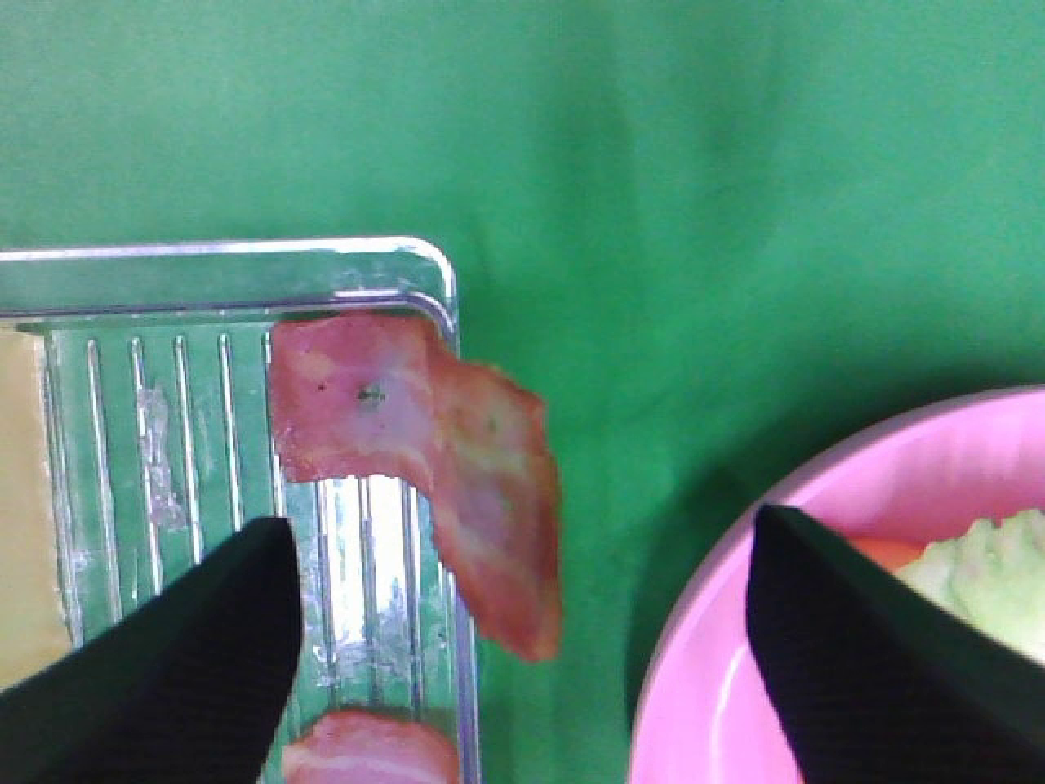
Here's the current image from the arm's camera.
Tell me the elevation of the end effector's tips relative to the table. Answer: 9 centimetres
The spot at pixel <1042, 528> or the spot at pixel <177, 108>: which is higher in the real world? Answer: the spot at pixel <1042, 528>
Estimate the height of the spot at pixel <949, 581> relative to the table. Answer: 3 centimetres
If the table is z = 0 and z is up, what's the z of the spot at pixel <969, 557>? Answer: 3 centimetres
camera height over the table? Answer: 21 centimetres
